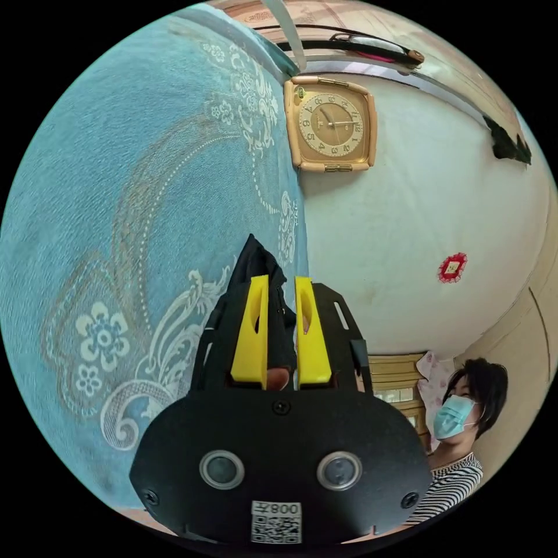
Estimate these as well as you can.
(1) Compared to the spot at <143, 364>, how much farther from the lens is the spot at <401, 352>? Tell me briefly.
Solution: Roughly 200 cm farther from the camera.
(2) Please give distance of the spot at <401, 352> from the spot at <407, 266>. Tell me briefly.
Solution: About 191 cm apart.
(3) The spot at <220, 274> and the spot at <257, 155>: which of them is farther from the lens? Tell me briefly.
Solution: The spot at <257, 155>, it's more distant.
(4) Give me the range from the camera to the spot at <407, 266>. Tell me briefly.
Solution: The camera is 106 cm from the spot at <407, 266>.
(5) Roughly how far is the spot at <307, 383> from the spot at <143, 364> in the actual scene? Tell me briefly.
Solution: They're about 14 cm apart.
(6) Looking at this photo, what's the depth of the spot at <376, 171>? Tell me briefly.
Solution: 70 cm or so.
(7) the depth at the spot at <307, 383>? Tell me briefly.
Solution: 6 cm from the camera.
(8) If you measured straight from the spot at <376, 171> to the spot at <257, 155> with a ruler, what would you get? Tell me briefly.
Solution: About 80 cm apart.
